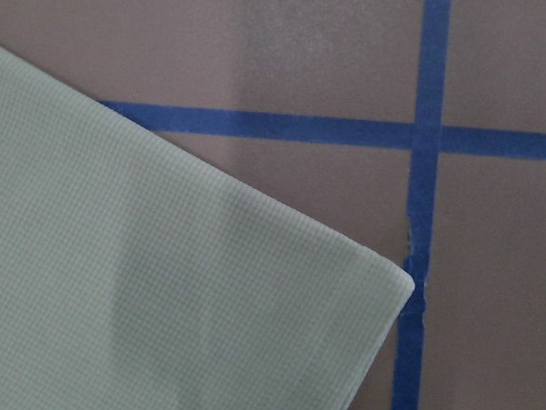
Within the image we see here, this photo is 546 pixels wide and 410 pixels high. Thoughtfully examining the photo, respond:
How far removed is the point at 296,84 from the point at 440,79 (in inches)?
2.15

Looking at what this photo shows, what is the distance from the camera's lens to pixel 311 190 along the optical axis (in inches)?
6.40

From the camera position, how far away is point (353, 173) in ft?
0.53

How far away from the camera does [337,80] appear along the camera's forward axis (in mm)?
162

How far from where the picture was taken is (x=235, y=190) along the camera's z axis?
0.16 m

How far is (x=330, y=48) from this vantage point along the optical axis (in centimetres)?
16.3

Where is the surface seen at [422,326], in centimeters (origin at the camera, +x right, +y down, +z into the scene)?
(5.6, 4.5, 16.0)

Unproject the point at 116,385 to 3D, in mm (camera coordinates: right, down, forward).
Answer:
(-60, 69, 165)

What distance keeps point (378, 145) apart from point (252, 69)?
0.06 m

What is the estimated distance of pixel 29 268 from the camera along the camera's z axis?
0.17 metres

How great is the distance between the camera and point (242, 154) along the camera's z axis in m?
0.16

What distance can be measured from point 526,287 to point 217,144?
0.419 ft

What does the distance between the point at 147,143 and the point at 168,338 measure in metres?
0.07

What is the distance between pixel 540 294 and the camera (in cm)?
15.9

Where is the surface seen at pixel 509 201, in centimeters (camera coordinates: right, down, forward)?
(8.9, -0.1, 15.9)

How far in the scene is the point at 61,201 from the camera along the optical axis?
0.547 feet

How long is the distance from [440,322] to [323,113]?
9.0 cm

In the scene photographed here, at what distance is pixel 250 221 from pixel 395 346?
0.236 feet
